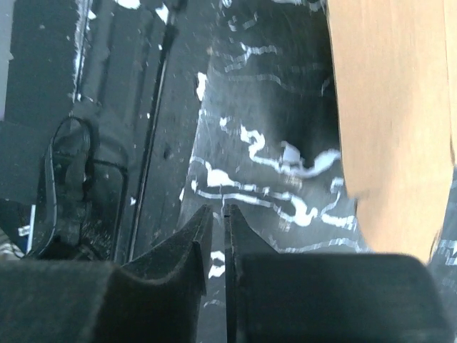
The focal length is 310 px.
1. How much lateral travel brings the tool tip in line with the box seen at (x=435, y=56)?
right by 10.5 cm
2. how far till the fingertips are even with the box seen at (x=435, y=56)
5.2 cm
